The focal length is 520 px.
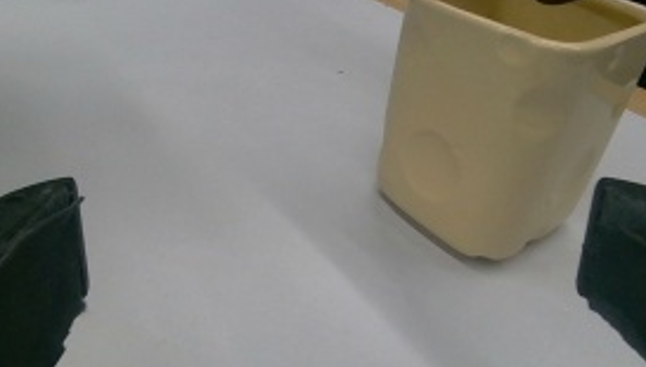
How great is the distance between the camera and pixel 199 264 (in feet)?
0.753

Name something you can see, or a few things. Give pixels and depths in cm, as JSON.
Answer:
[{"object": "glossy cream ceramic cup", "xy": [507, 114], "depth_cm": 19.5}]

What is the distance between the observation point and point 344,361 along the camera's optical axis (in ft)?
0.650

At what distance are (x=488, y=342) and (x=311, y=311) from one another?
0.234 feet

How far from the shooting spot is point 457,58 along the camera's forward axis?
0.659 feet

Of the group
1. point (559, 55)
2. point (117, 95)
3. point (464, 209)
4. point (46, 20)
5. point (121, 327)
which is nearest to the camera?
point (559, 55)

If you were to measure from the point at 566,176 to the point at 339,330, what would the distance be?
0.381 ft

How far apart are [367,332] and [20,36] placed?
0.375 meters

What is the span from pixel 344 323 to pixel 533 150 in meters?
0.100

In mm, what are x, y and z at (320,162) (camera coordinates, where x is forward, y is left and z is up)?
(301, 2, 13)

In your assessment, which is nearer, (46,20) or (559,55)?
(559,55)

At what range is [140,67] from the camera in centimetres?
37.6

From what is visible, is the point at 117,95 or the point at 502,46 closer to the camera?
the point at 502,46

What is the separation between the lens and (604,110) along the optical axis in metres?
0.212

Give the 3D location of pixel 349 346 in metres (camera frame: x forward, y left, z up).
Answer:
(0.203, -0.010, -0.063)

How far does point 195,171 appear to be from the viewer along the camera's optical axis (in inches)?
11.11

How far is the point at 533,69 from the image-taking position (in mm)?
183

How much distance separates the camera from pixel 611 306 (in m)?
0.087
